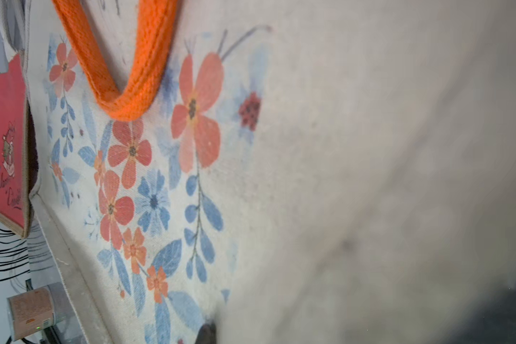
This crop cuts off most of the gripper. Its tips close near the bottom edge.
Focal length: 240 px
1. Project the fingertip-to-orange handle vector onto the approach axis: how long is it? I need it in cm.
5.7
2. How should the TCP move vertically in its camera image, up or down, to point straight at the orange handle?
up
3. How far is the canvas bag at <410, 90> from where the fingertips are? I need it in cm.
9.2
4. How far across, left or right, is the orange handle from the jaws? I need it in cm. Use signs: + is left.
4.9
